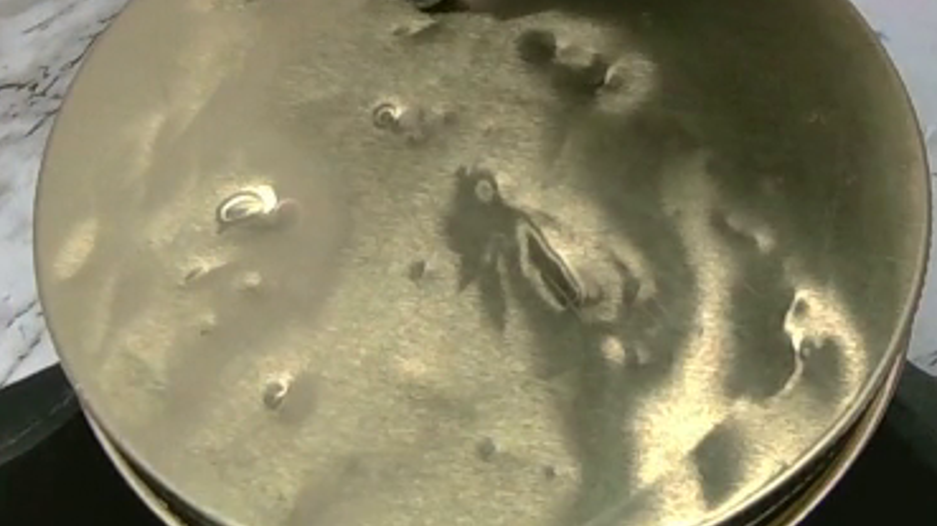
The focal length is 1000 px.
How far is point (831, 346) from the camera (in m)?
0.080
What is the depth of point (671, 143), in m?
0.090
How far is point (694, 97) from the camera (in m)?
0.093
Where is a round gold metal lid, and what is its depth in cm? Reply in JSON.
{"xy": [486, 303], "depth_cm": 8.2}
